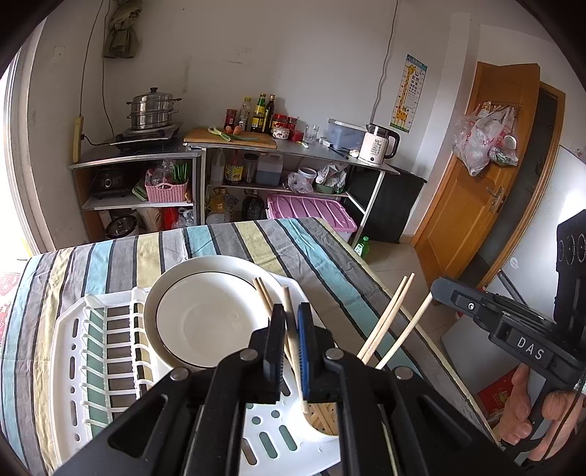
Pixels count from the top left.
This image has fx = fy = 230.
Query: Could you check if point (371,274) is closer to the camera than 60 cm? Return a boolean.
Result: true
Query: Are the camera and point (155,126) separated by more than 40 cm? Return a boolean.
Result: true
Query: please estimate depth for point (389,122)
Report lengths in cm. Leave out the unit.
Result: 141.9
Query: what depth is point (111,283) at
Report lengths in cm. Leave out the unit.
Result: 27.4
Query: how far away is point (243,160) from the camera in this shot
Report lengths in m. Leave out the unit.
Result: 1.280
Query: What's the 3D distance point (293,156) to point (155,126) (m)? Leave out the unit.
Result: 0.922
